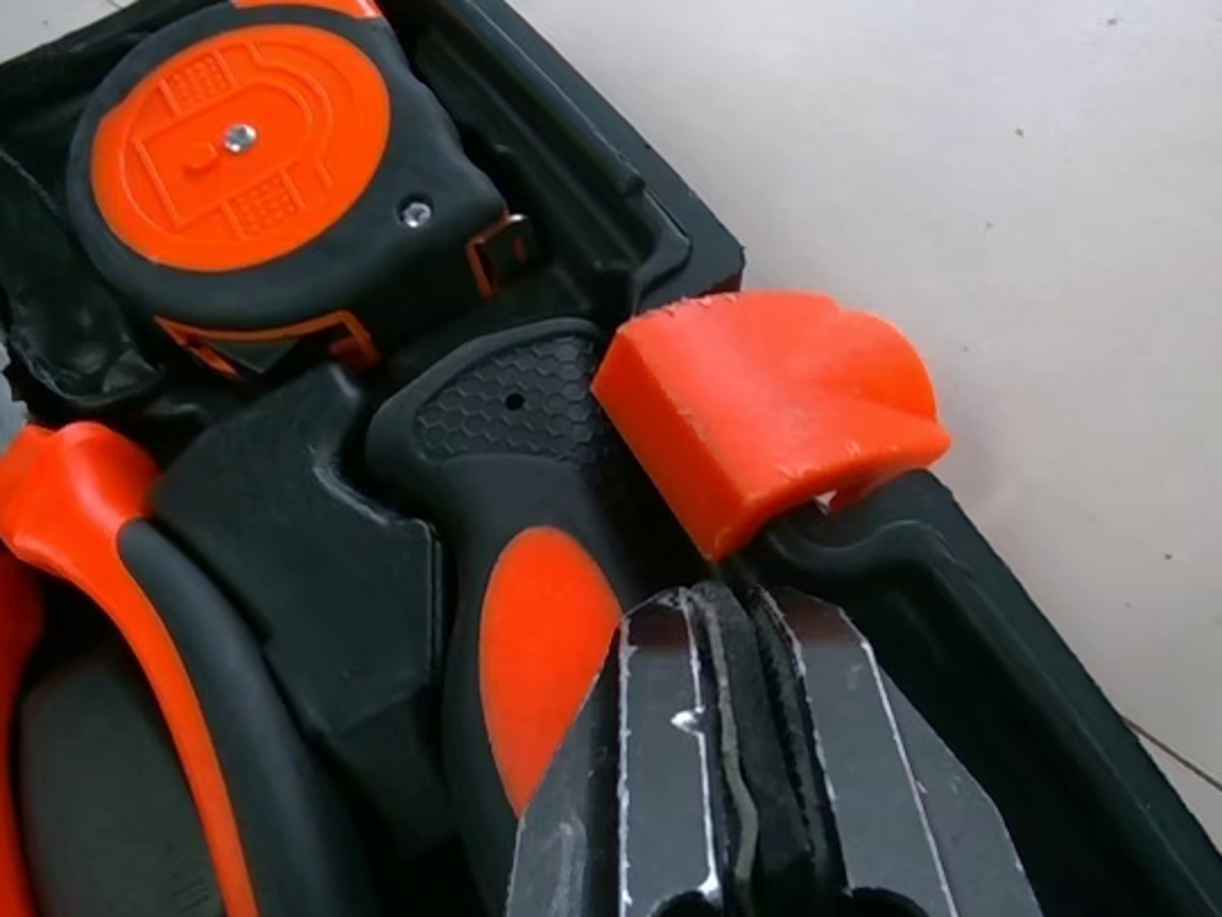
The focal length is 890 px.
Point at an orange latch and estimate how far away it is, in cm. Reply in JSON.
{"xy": [768, 410], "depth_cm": 10.3}
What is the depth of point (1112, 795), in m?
0.09
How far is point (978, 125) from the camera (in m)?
0.16
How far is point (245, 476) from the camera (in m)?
0.12
